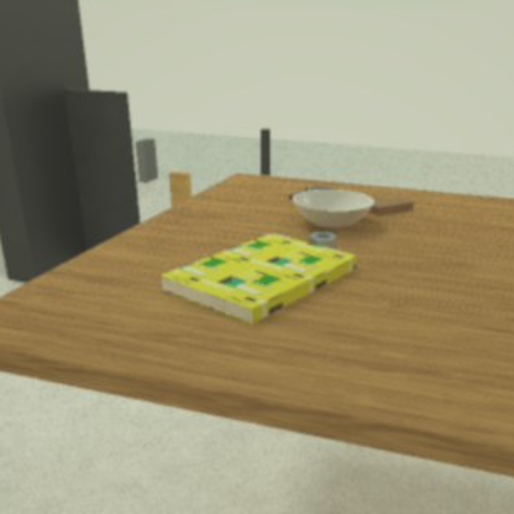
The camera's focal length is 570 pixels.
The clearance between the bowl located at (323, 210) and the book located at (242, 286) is 94 mm.
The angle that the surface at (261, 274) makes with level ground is 0°.
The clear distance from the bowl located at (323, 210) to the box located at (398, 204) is 35 mm.
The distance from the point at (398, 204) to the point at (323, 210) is 207 mm.
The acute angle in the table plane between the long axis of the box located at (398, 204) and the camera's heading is 63°.
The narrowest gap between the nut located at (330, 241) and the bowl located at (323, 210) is 53 mm.
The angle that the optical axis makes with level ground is 21°.
